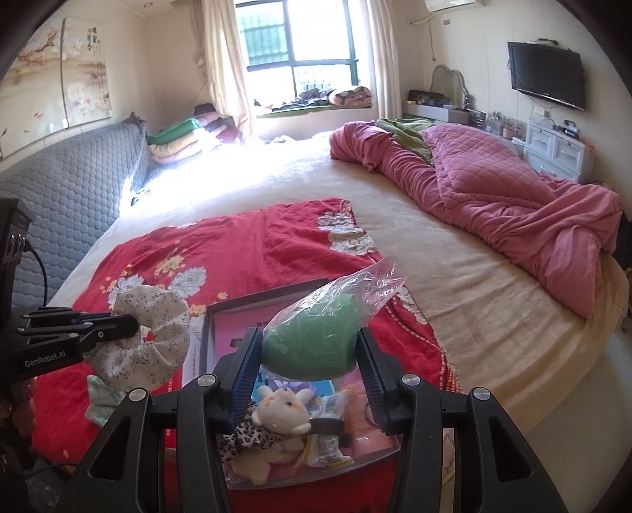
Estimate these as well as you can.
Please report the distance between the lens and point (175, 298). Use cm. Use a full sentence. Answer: From the lens, point (175, 298) is about 17.3 cm away.
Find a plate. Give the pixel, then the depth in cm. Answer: The camera can't see the plate from here.
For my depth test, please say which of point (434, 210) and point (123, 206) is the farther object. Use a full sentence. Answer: For point (434, 210) versus point (123, 206), the deeper object is point (123, 206).
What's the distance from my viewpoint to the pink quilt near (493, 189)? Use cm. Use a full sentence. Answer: Seen from the camera, the pink quilt near (493, 189) lies at a depth of 49.7 cm.
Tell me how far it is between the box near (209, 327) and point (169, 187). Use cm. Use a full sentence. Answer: Measured point to point, the box near (209, 327) and point (169, 187) are 118.1 cm apart.
